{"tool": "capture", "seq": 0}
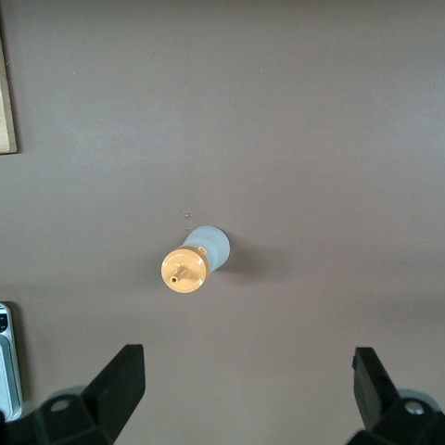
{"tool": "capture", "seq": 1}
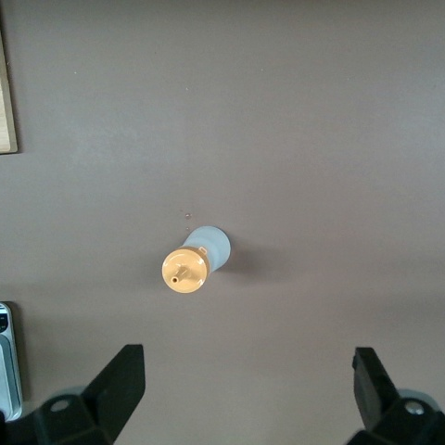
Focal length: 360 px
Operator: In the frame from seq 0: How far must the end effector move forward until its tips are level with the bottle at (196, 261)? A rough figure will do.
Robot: approximately 25 centimeters
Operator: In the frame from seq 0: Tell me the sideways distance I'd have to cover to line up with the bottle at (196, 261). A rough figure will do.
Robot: left: 8 centimeters
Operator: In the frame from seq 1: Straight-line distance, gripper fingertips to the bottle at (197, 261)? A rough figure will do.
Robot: approximately 27 centimeters
